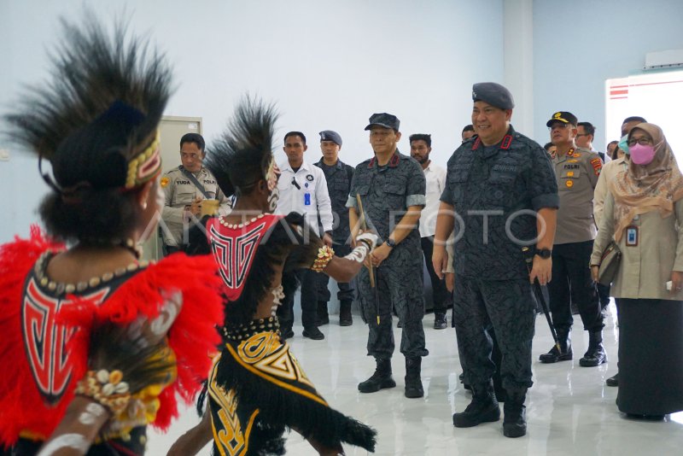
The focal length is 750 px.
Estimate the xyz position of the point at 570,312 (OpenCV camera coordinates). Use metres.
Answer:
(1.55, 0.57, 5.05)

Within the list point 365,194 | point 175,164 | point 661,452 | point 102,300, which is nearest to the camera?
point 102,300

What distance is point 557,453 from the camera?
11.1 ft

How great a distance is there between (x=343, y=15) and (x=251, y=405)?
627 centimetres

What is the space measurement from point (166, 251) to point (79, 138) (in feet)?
15.2

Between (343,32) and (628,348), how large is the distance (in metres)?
5.23

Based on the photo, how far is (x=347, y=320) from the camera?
7027 millimetres

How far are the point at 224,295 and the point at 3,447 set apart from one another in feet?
3.94

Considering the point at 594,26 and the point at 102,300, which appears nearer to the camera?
the point at 102,300

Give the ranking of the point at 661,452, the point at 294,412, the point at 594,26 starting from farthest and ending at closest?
the point at 594,26, the point at 661,452, the point at 294,412

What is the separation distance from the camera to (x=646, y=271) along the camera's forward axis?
371 centimetres

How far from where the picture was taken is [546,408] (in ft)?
13.5

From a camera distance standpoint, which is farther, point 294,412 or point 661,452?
point 661,452

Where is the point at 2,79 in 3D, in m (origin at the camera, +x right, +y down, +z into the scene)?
(-2.47, -1.08, 5.44)

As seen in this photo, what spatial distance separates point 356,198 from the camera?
4691mm

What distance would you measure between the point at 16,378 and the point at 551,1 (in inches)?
414

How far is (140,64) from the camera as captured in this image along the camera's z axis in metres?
1.55

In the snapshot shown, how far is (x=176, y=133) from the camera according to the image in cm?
644

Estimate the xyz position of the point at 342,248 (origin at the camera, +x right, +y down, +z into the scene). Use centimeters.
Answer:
(1, 20, 700)

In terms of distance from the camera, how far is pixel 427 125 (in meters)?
9.29

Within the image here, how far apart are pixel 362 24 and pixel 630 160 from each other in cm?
507

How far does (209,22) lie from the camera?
6.70 metres
